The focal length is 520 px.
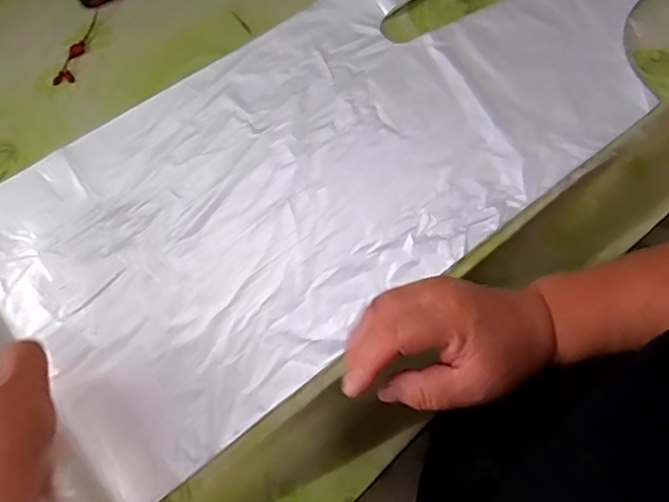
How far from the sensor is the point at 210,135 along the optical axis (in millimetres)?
499

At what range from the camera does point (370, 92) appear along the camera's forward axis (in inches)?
19.45

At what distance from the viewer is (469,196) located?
0.452 meters

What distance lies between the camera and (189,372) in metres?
0.436

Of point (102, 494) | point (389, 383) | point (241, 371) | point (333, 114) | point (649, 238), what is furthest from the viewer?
point (649, 238)

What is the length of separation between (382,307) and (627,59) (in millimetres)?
364

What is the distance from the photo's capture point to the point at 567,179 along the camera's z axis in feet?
1.462

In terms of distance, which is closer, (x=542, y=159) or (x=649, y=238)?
(x=542, y=159)

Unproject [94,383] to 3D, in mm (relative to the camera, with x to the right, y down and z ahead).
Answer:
(-182, 98, 445)

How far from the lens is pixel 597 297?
1.096 ft

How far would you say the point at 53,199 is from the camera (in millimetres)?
494

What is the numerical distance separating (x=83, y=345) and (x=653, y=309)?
423mm

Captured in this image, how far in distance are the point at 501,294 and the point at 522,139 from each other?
17.5cm

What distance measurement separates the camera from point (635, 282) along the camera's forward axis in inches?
13.08

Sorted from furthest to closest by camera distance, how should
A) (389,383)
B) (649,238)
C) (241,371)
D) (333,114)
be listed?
(649,238), (333,114), (241,371), (389,383)

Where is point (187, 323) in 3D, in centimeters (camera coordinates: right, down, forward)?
(-11.6, 5.5, 44.8)

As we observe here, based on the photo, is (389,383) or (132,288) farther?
(132,288)

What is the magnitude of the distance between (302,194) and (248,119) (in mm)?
96

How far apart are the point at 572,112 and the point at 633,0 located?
0.537 ft

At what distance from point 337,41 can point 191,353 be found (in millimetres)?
323

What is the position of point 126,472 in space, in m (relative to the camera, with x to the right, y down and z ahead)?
(-0.148, 0.158, 0.427)

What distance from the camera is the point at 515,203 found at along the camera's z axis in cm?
44.4
